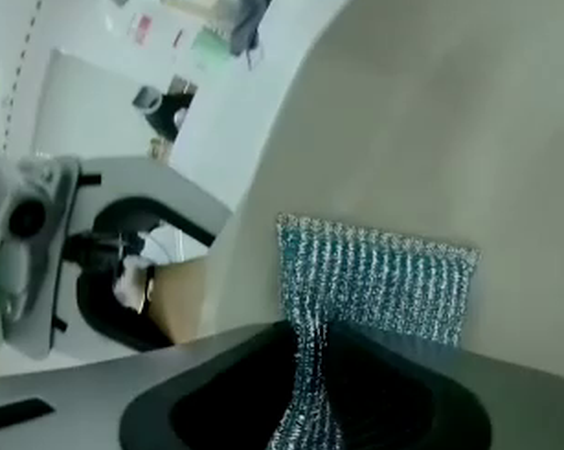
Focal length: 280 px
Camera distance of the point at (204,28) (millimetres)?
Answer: I'd estimate 561 mm.
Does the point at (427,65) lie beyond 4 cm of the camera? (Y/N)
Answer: Y
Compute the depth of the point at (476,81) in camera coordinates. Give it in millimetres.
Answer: 86 mm or so.
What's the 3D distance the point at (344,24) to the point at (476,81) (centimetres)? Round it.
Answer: approx 6 cm
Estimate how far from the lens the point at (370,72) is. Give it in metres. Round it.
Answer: 0.09 m from the camera.
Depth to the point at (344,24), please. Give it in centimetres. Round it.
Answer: Around 9 cm.
